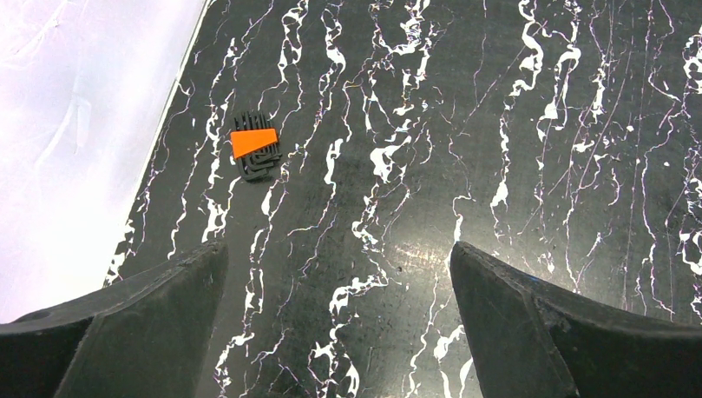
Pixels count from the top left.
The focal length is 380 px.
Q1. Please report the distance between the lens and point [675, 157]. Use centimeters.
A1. I'd say 38.3 centimeters.

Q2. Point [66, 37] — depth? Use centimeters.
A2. 33.2 centimeters, roughly.

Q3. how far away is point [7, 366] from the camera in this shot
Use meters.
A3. Close to 0.051 meters.

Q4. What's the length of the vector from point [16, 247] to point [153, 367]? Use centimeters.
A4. My estimate is 33.9 centimeters.

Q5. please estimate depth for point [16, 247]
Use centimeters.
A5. Roughly 32.2 centimeters.

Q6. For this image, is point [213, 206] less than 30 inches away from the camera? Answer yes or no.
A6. yes

